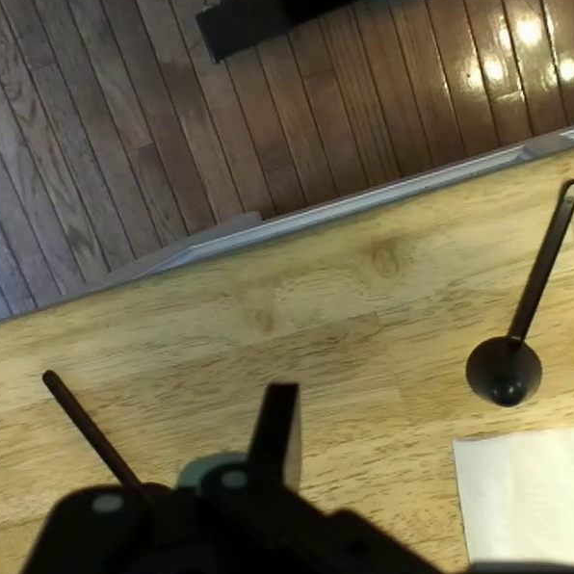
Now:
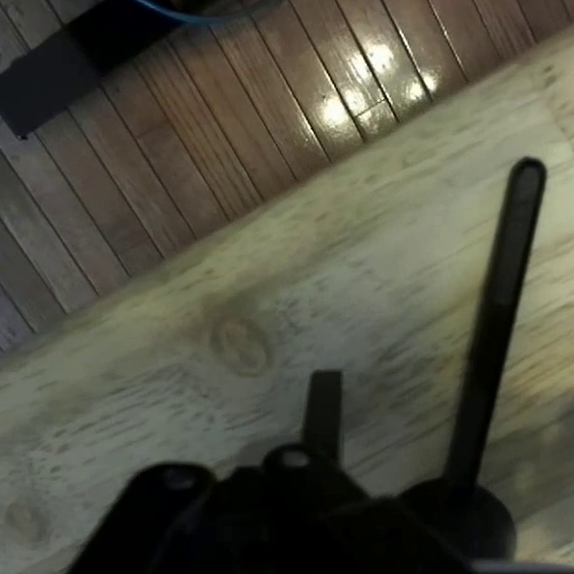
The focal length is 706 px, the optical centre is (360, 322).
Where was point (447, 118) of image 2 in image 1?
[510, 176]
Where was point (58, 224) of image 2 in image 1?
[223, 137]
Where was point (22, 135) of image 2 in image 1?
[216, 60]
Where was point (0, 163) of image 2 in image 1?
[190, 75]
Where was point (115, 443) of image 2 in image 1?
[314, 293]
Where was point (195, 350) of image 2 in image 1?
[363, 259]
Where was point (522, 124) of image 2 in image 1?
[545, 188]
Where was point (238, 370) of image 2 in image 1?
[380, 273]
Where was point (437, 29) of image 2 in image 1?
out of view
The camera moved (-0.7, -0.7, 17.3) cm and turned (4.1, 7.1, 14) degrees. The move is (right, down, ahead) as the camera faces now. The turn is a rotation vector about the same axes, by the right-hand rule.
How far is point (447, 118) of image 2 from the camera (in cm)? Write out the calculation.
Match in image 1: (510, 176)
Lens distortion: small
With the camera's turn undone = (510, 176) rotated by (-4.1, -7.1, -14) degrees = (388, 209)
Parallax in y = 209 - 118 = 91 px
Pixels from centre = 209 - 322 = -113 px
Depth = (focal length * move down - pixels from centre * move ahead) / parallax = (706 * (-0.7) - (-113) * 17.3) / 91 = (-494.2 - (-1954.9)) / 91 = 1460.7 / 91 = 16.1 cm
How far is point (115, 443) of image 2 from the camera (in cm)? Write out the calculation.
Match in image 1: (314, 293)
Lens distortion: small
With the camera's turn undone = (314, 293) rotated by (-4.1, -7.1, -14) degrees = (226, 366)
Parallax in x = 226 - 115 = 111 px
Pixels from centre = 226 - 360 = -134 px
Depth = (focal length * move right - pixels from centre * move ahead) / parallax = (706 * (-0.7) - (-134) * 17.3) / 111 = (-494.2 - (-2318.2)) / 111 = 1824 / 111 = 16.4 cm
